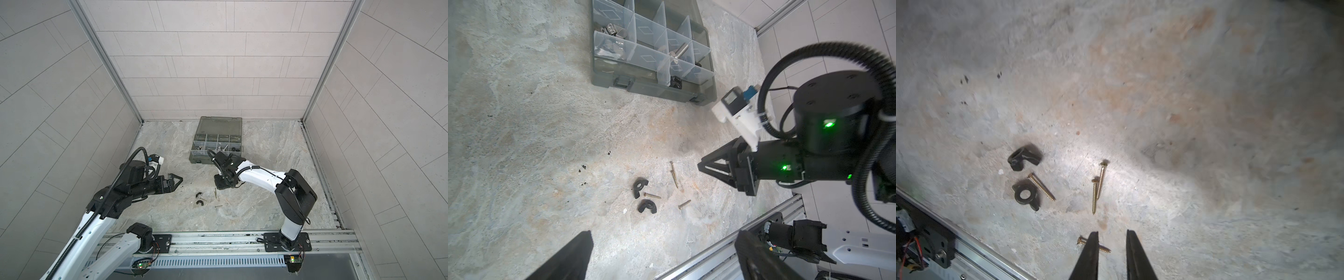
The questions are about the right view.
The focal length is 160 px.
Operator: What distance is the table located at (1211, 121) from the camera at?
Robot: Approximately 12.0 centimetres
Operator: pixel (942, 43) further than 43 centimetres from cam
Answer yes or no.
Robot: No
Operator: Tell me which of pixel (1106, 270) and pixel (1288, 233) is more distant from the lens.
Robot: Pixel (1106, 270)
